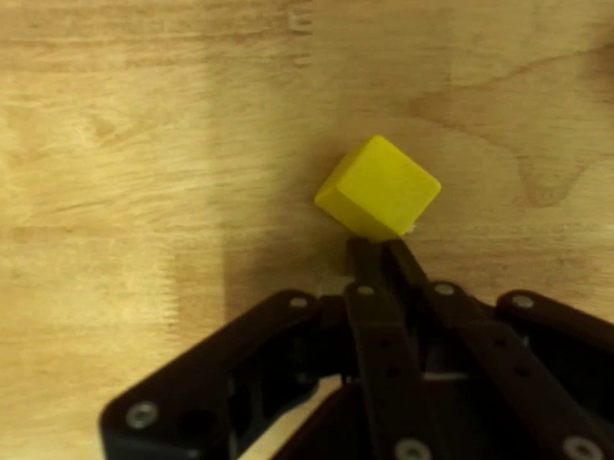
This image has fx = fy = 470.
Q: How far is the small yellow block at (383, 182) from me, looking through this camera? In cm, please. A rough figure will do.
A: 14 cm
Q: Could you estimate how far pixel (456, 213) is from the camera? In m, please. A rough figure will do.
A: 0.17 m
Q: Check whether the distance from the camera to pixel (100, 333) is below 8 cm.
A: No
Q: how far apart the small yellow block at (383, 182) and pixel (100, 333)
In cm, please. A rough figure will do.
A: 12 cm
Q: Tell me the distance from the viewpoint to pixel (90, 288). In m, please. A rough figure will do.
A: 0.18 m
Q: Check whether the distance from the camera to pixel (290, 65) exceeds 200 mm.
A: No
